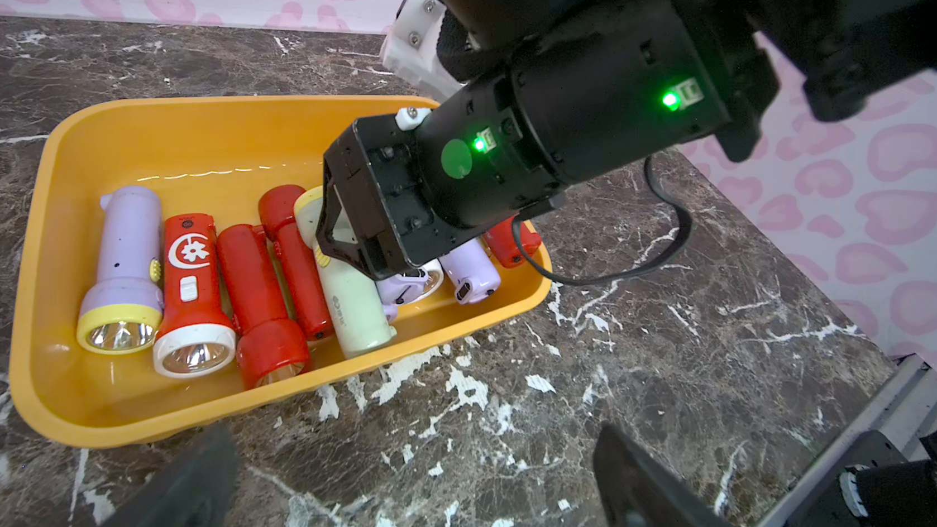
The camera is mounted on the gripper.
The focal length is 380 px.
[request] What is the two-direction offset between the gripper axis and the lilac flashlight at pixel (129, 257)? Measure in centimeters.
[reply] 19.6 cm to the left, 4.5 cm down
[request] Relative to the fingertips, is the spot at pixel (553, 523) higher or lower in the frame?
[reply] lower
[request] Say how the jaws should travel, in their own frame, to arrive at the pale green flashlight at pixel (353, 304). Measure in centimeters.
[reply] 4.0 cm to the left, 6.8 cm down, 14.2 cm forward
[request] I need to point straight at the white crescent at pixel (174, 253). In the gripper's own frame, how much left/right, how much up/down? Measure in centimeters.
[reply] 17.4 cm to the left, 5.0 cm down
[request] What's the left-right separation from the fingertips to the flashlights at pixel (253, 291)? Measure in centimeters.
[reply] 11.5 cm to the left
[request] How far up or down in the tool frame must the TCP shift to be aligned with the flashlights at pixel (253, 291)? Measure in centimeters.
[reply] 7.1 cm down
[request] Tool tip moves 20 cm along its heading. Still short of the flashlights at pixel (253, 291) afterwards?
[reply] no
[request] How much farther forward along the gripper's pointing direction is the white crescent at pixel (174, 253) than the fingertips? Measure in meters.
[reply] 0.175 m
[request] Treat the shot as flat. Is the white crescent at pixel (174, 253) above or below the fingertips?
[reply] above
